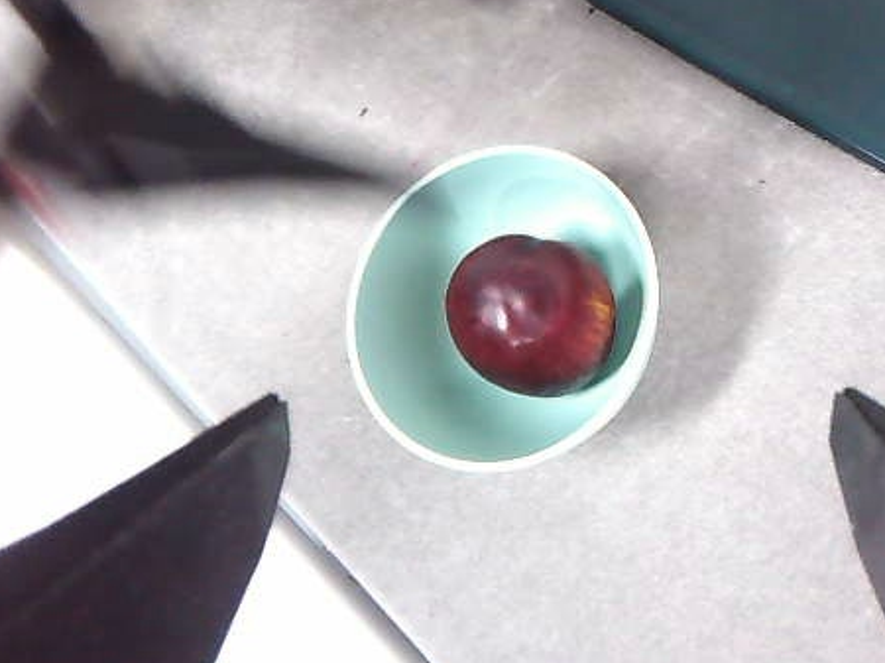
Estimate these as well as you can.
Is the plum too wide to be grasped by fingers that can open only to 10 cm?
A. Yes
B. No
B
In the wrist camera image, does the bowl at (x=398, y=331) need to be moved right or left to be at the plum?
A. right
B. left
A
